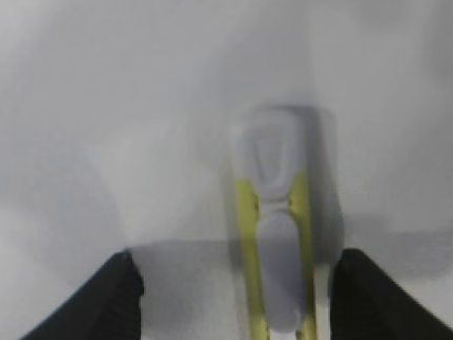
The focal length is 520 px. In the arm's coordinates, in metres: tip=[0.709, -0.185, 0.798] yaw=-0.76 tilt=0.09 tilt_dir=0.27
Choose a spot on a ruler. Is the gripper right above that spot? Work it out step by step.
Ruler: pixel (268, 140)
Where the gripper would land: (233, 266)
Error right in the image ≈ 0.006 m
Error up in the image ≈ 0.033 m
Image right, in the arm's axes = (cos(yaw), sin(yaw)) = (cos(-0.76), sin(-0.76)) = (0.725, -0.689)
Image up, in the arm's axes = (-sin(yaw), cos(yaw)) = (0.689, 0.725)
Move = error right × image right + error up × image up = 0.006 × (0.725, -0.689) + 0.033 × (0.689, 0.725) = (0.027, 0.020) m
Goal = tip + move = (0.709, -0.185) + (0.027, 0.020) = (0.736, -0.165) m
Length of the move = √(0.027² + 0.020²) = 0.034 m
Lined up (within 0.02 m)? 0.034 ≥ 0.02, so no
